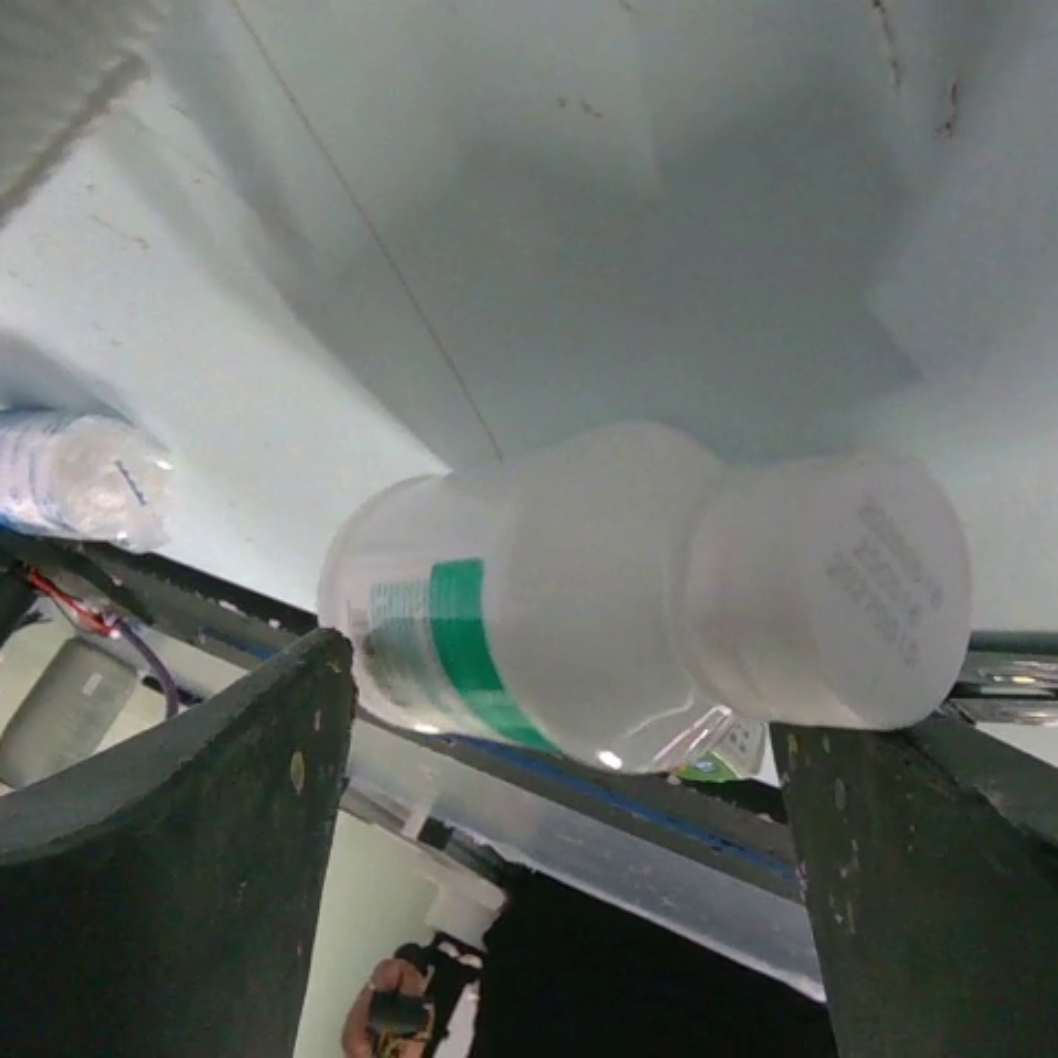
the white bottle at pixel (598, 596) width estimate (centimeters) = 4.3
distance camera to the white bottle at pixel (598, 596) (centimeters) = 10.7
